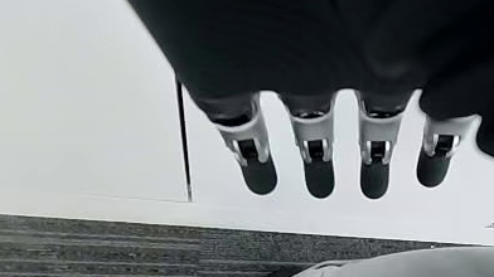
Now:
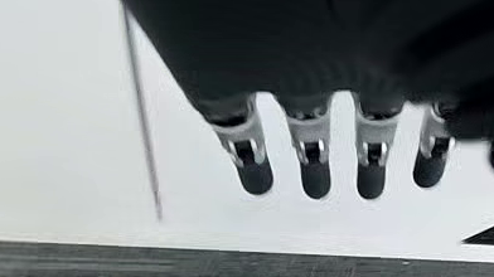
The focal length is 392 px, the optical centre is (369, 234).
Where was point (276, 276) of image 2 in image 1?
[302, 257]
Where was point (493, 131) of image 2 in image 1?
on the gripper
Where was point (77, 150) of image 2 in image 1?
[112, 125]
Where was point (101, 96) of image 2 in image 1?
[140, 67]
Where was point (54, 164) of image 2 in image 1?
[89, 139]
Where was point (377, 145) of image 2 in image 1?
on the gripper
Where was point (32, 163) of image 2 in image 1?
[66, 138]
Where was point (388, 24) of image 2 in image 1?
on the gripper
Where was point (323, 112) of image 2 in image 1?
on the gripper
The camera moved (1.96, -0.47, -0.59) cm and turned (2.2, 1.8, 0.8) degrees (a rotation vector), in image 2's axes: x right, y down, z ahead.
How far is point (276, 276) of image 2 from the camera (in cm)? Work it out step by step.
Match in image 1: (302, 257)
Lens distortion: small
With the camera's turn undone = (302, 257) rotated by (-2.2, -1.8, -0.8) degrees = (289, 273)
Parallax in x = 289 - 276 = 13 px
Pixels from centre = 289 - 369 = -80 px
Depth = (focal length × move right - pixels from centre × move ahead) / parallax = (392 × 1.96 - (-80) × (-0.59)) / 13 = (768.32 - 47.2) / 13 = 721.12 / 13 = 55.5 cm
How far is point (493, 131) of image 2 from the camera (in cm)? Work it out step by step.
Match in image 1: it moves with the camera, so can't triangulate
Estimated depth ≈ 7.1 cm
